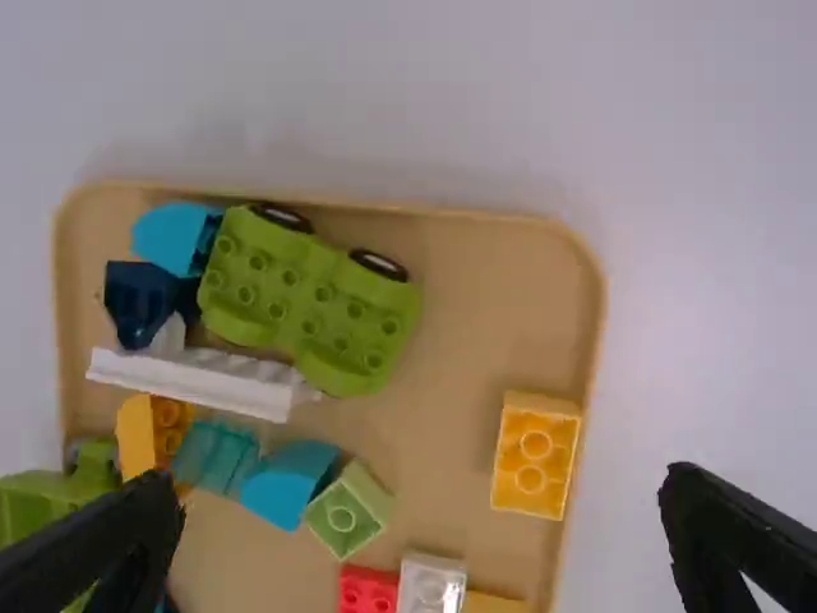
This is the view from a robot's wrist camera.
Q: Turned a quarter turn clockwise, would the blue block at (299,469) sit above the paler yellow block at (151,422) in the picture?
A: no
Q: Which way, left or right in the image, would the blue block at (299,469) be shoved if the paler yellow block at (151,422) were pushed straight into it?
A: right
